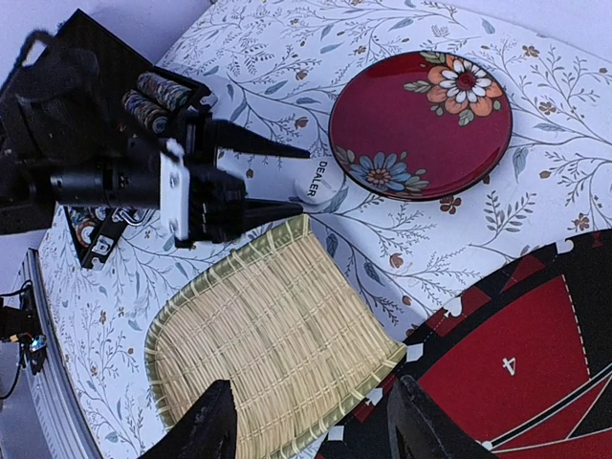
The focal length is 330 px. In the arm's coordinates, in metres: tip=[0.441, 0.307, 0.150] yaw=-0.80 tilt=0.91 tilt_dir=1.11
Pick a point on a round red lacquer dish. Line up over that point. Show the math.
Round red lacquer dish: at (422, 121)
Where the gripper would land: (382, 373)
Gap right in the picture ~ 0.052 m
Gap up in the picture ~ 0.193 m
Picture right, in the arm's axes = (cos(yaw), sin(yaw)) = (cos(-0.80), sin(-0.80)) = (0.697, -0.717)
Picture up, in the arm's axes = (-sin(yaw), cos(yaw)) = (0.717, 0.697)
Move = gap right * picture right + gap up * picture up = 0.052 * (0.697, -0.717) + 0.193 * (0.717, 0.697) = (0.175, 0.097) m
Target = tip + move = (0.441, 0.307) + (0.175, 0.097) = (0.616, 0.404) m
Distance to move = sqrt(0.175**2 + 0.097**2) = 0.200 m
Already lined up (within 0.02 m)? 0.200 >= 0.02, so no
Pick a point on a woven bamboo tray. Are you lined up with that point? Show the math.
Woven bamboo tray: at (273, 320)
Where the gripper would land: (382, 373)
Gap right in the picture ~ -0.086 m
Gap up in the picture ~ 0.042 m
Picture right, in the arm's axes = (cos(yaw), sin(yaw)) = (cos(-0.80), sin(-0.80)) = (0.697, -0.717)
Picture up, in the arm's axes = (-sin(yaw), cos(yaw)) = (0.717, 0.697)
Move = gap right * picture right + gap up * picture up = -0.086 * (0.697, -0.717) + 0.042 * (0.717, 0.697) = (-0.030, 0.091) m
Target = tip + move = (0.441, 0.307) + (-0.030, 0.091) = (0.411, 0.398) m
Distance to move = sqrt((-0.030)**2 + 0.091**2) = 0.096 m
Lined up (within 0.02 m)? 0.096 >= 0.02, so no
